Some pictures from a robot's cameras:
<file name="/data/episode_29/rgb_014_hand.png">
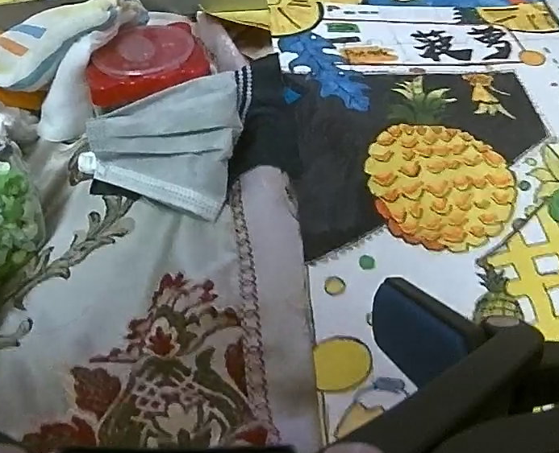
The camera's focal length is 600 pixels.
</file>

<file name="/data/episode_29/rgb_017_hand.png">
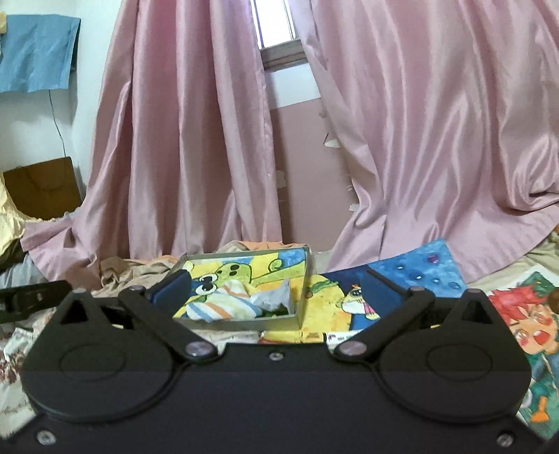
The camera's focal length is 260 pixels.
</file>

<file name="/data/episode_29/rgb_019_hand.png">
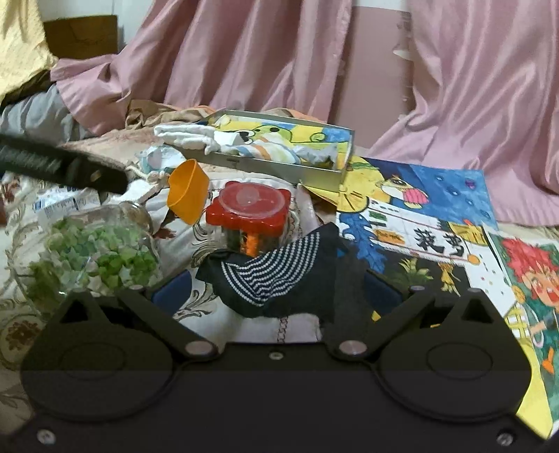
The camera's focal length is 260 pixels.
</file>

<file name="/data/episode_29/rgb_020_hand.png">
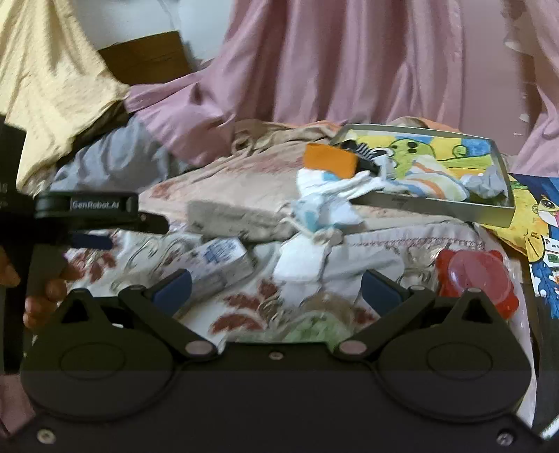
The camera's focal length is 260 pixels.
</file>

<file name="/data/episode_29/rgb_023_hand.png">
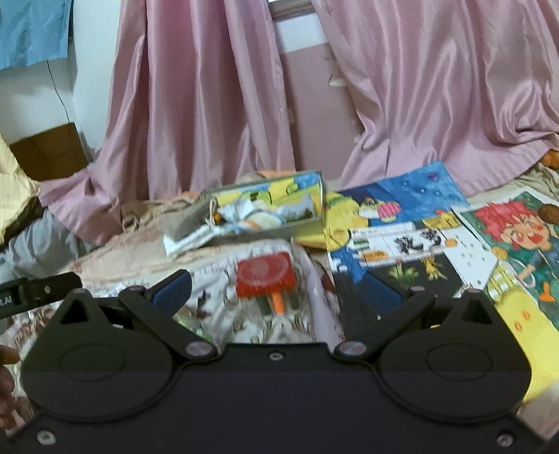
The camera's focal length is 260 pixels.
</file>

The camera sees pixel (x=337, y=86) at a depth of 28.0 in.
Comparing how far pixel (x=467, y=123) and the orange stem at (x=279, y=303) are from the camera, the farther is pixel (x=467, y=123).
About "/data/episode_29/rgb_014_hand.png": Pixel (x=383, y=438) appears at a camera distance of 2.6 in.
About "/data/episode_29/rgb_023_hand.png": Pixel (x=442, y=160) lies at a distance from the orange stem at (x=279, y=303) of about 22.5 in.
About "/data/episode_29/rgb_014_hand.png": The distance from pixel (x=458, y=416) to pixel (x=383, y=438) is 0.5 in.
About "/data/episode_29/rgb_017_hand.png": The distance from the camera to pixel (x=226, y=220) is 33.7 in.
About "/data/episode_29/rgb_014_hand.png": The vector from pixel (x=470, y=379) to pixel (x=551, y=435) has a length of 0.7 in.
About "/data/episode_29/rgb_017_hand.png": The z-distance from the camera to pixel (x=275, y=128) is 32.5 in.
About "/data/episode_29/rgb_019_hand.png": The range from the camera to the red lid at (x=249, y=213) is 9.8 in.
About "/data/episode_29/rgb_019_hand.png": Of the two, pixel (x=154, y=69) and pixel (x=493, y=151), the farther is pixel (x=154, y=69).
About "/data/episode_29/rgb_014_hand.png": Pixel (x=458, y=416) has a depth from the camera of 2.8 in.
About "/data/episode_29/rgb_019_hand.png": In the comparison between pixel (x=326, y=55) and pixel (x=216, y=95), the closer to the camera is pixel (x=326, y=55).
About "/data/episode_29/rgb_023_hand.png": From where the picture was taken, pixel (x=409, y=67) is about 21.4 in away.
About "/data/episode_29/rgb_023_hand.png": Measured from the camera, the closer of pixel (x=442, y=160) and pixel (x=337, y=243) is pixel (x=337, y=243).
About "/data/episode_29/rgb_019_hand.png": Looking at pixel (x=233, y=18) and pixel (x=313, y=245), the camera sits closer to pixel (x=313, y=245).
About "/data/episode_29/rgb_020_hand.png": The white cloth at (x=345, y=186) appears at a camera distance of 18.2 in.
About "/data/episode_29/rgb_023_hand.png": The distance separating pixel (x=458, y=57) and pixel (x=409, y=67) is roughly 6.4 in.
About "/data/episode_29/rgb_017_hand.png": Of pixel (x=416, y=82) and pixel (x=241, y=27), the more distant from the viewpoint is pixel (x=241, y=27).
